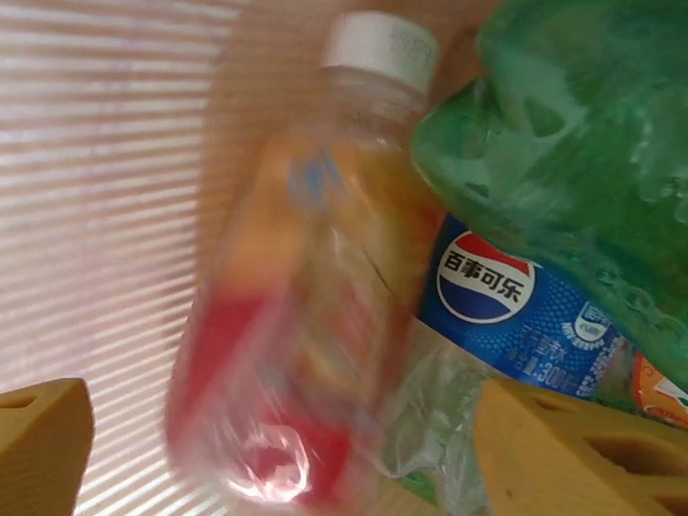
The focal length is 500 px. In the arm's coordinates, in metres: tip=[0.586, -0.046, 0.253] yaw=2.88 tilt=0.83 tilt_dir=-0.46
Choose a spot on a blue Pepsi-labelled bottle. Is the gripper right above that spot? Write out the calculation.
Blue Pepsi-labelled bottle: pixel (505, 304)
Spot straight below the gripper: (471, 291)
Offset right in the image ≈ 0.009 m
Offset up in the image ≈ -0.001 m
Image right, in the arm's axes = (cos(yaw), sin(yaw)) = (cos(2.88), sin(2.88)) = (-0.966, 0.259)
Image up, in the arm's axes = (-sin(yaw), cos(yaw)) = (-0.259, -0.966)
Move = offset right × image right + offset up × image up = 0.009 × (-0.966, 0.259) + (-0.001) × (-0.259, -0.966) = (-0.008, 0.003) m
New position = tip + move = (0.586, -0.046) + (-0.008, 0.003) = (0.578, -0.043) m
Length of the move = √((-0.008)² + 0.003²) = 0.009 m
Lined up (within 0.02 m)? 0.009 < 0.02, so yes
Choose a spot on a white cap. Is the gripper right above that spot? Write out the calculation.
White cap: pixel (382, 48)
Spot straight below the gripper: (471, 291)
Offset right in the image ≈ -0.022 m
Offset up in the image ≈ 0.064 m
Image right, in the arm's axes = (cos(yaw), sin(yaw)) = (cos(2.88), sin(2.88)) = (-0.966, 0.259)
Image up, in the arm's axes = (-sin(yaw), cos(yaw)) = (-0.259, -0.966)
Move = offset right × image right + offset up × image up = -0.022 × (-0.966, 0.259) + 0.064 × (-0.259, -0.966) = (0.005, -0.068) m
New position = tip + move = (0.586, -0.046) + (0.005, -0.068) = (0.591, -0.114) m
Length of the move = √(0.005² + (-0.068)²) = 0.068 m
Lined up (within 0.02 m)? 0.068 ≥ 0.02, so no
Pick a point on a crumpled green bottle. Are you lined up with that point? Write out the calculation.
Crumpled green bottle: pixel (574, 114)
Spot straight below the gripper: (471, 291)
Offset right in the image ≈ 0.028 m
Offset up in the image ≈ 0.052 m
Image right, in the arm's axes = (cos(yaw), sin(yaw)) = (cos(2.88), sin(2.88)) = (-0.966, 0.259)
Image up, in the arm's axes = (-sin(yaw), cos(yaw)) = (-0.259, -0.966)
Move = offset right × image right + offset up × image up = 0.028 × (-0.966, 0.259) + 0.052 × (-0.259, -0.966) = (-0.041, -0.043) m
New position = tip + move = (0.586, -0.046) + (-0.041, -0.043) = (0.545, -0.089) m
Length of the move = √((-0.041)² + (-0.043)²) = 0.059 m
Lined up (within 0.02 m)? 0.059 ≥ 0.02, so no
